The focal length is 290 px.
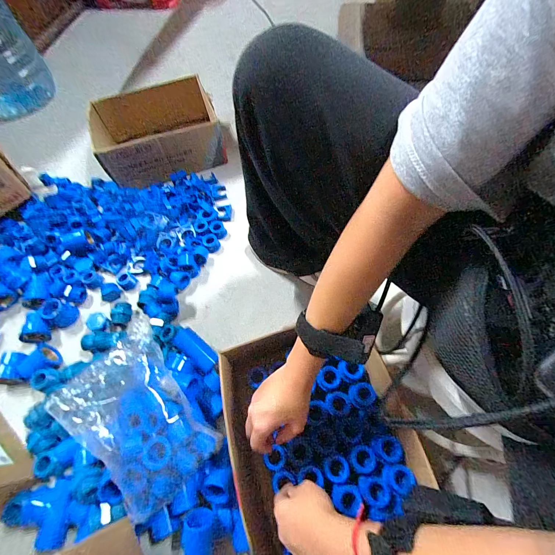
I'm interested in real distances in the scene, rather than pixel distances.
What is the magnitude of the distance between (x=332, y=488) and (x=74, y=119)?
50.71 inches

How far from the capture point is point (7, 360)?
501mm

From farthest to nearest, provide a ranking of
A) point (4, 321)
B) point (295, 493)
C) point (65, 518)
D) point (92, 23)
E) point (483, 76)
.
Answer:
point (92, 23)
point (4, 321)
point (65, 518)
point (295, 493)
point (483, 76)

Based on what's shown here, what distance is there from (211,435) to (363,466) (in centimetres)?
21.4

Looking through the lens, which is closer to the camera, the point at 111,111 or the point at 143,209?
the point at 143,209

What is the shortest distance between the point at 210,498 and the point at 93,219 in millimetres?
594

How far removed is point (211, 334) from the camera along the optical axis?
0.564m

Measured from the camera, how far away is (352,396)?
1.434 feet

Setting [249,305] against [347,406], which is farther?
[249,305]

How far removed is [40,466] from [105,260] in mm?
375

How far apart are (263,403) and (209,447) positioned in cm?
12.7

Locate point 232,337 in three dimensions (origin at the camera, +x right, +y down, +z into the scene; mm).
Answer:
(-88, 119, 564)

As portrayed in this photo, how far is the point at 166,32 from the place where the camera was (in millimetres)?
1138

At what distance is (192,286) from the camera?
608 millimetres

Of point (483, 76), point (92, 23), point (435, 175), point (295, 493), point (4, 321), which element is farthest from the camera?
point (92, 23)

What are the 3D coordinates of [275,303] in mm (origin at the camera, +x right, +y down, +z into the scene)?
(-4, 53, 594)

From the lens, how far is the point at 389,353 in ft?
1.362

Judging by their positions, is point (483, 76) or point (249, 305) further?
point (249, 305)

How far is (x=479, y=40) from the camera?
15.2 centimetres

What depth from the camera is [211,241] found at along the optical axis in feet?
2.099

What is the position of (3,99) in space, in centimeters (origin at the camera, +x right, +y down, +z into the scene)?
(-77.7, -50.5, 81.5)

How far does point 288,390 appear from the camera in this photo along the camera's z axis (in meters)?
0.330

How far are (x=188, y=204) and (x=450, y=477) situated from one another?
716 millimetres
